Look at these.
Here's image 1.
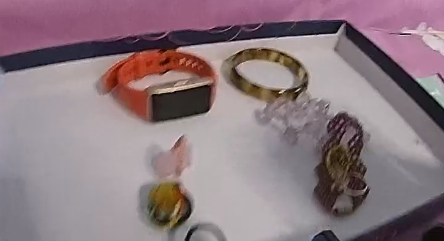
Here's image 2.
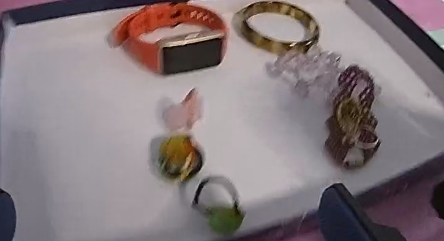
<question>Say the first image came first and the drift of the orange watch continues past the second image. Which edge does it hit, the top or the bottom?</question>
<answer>the top</answer>
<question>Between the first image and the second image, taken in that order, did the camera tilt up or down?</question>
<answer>down</answer>
